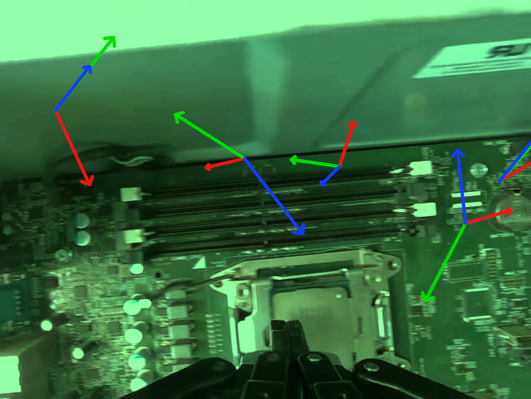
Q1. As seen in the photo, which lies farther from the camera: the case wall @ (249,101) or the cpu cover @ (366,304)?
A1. cpu cover

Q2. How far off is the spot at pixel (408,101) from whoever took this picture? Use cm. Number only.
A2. 9.8

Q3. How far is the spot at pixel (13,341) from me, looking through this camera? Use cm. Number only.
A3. 16.3

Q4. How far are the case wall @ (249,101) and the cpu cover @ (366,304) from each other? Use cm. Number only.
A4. 12.5

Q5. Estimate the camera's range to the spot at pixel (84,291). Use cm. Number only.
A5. 17.5

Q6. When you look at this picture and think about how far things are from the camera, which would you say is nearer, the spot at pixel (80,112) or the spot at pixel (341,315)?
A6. spot at pixel (80,112)

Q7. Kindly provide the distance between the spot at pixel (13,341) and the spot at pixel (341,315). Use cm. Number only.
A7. 16.6

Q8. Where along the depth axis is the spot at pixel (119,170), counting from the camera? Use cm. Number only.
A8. 17.3

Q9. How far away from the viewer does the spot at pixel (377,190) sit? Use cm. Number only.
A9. 17.3

